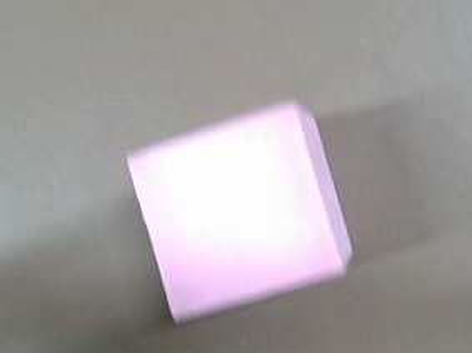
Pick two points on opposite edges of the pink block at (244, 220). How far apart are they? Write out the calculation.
Physical size ~ 5.9 cm
Endpoints: (216, 124), (266, 295)
Apparent size = sqrt((266 - 216)**2 + (295 - 124)**2) = 178 px
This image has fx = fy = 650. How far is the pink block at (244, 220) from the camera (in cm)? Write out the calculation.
Depth = focal length * physical size / apparent size = 650 * 5.9 / 178 = 21.5 cm
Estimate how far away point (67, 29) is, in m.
0.28
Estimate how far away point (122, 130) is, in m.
0.28
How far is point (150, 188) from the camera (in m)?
0.22
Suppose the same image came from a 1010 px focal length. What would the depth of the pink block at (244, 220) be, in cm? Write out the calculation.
Depth = focal length * physical size / apparent size = 1010 * 5.9 / 178 = 33.5 cm
